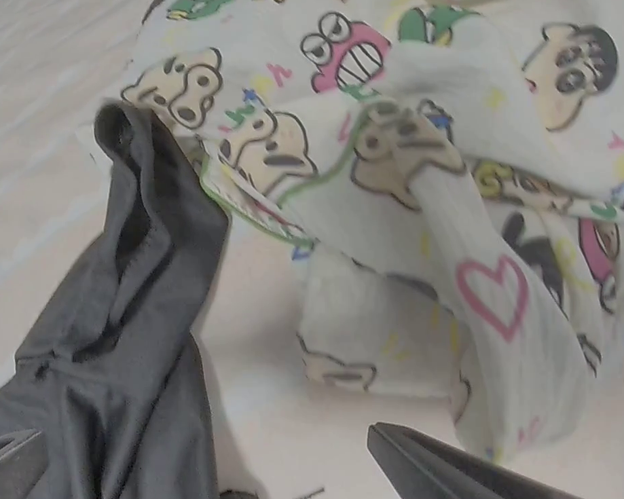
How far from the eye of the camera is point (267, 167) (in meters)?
0.134

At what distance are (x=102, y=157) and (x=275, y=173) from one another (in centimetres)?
9.7

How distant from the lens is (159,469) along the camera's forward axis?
13.2 cm

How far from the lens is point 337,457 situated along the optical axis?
0.142 meters

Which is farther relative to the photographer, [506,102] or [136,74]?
[136,74]

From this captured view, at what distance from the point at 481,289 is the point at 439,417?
80 millimetres

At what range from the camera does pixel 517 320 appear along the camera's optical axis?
0.093 m

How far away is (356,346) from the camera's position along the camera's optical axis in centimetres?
12.3

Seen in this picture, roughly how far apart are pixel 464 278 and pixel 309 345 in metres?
0.055

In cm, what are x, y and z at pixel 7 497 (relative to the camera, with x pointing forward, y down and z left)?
(4.8, 5.8, 6.4)

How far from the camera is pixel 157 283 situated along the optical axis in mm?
152

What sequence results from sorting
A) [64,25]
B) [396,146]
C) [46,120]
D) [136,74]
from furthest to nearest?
[64,25] > [46,120] > [136,74] > [396,146]

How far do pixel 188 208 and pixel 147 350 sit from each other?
0.230 ft

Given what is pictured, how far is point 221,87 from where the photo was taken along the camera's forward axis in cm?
13.8

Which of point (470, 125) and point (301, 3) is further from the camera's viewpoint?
point (301, 3)

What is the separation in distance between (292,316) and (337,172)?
0.230 ft

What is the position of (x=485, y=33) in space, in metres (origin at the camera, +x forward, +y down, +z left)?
(0.119, -0.077, -0.069)

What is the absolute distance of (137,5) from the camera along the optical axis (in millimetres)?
266

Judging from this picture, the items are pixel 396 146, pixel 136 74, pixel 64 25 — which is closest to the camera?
pixel 396 146

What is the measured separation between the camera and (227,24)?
142 mm

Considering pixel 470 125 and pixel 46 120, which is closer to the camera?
pixel 470 125

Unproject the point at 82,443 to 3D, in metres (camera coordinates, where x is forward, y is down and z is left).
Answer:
(0.136, 0.100, 0.109)

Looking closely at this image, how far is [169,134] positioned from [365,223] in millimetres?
98
